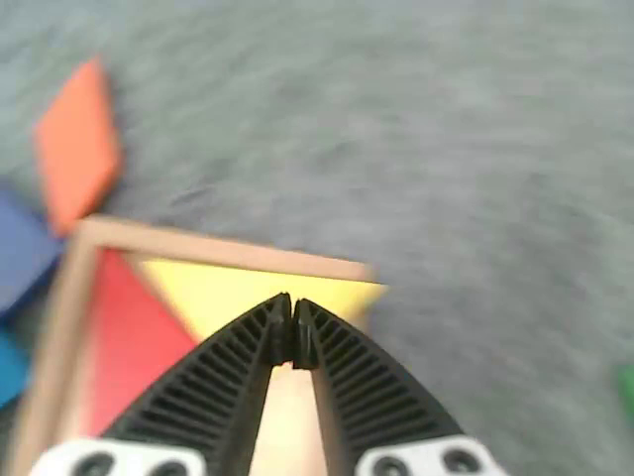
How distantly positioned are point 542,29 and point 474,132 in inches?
2.73

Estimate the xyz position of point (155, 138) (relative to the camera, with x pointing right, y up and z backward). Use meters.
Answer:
(-0.075, 0.044, -0.198)

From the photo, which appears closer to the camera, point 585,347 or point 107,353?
point 107,353

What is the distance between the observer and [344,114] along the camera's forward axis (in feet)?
0.685

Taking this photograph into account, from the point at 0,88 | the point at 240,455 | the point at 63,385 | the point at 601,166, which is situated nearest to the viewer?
the point at 240,455

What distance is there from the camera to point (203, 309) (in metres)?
0.183

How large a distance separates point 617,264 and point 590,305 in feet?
0.082

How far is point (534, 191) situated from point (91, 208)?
0.652 feet

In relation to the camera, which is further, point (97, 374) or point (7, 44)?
point (7, 44)

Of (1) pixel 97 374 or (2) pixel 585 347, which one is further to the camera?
(2) pixel 585 347

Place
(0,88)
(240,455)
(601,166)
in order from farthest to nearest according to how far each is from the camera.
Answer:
(601,166) → (0,88) → (240,455)

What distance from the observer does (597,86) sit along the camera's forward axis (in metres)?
0.226

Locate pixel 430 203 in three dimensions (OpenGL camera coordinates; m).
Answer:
(0.048, 0.016, -0.207)

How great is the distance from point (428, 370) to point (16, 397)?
16.5 cm

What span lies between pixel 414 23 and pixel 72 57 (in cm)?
15.9

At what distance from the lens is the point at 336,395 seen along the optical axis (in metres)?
0.093

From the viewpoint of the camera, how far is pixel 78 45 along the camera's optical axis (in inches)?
7.89

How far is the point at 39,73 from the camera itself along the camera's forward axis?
0.196 meters

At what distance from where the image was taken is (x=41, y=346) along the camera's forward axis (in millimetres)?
180

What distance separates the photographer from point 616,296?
20.9cm

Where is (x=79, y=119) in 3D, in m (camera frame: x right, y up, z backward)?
(-0.104, 0.050, -0.189)

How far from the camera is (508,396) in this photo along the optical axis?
197 mm
